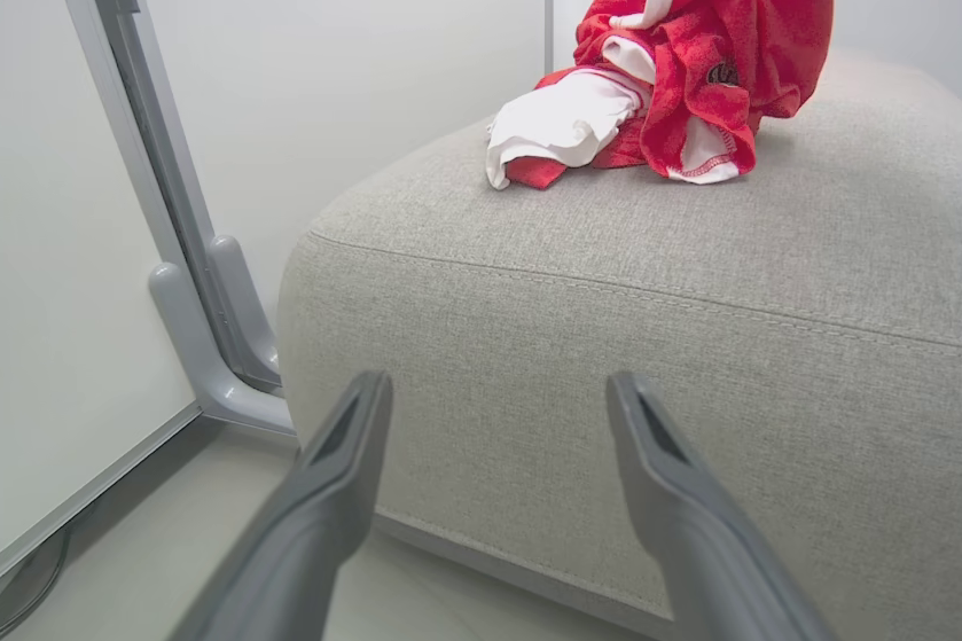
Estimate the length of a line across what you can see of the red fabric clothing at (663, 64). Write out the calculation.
Real size ~ 15.6 cm
Endpoints: (578, 64), (822, 64)
Apparent size = 822 - 578 = 244 px
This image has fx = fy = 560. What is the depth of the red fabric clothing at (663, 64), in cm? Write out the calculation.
Distance = focal length * real size / apparent size = 560 * 15.6 / 244 = 35.8 cm
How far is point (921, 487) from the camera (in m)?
0.25
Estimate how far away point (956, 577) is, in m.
0.26
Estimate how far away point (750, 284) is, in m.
0.28
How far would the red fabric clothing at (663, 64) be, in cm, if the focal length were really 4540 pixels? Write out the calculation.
Distance = focal length * real size / apparent size = 4540 * 15.6 / 244 = 290.3 cm
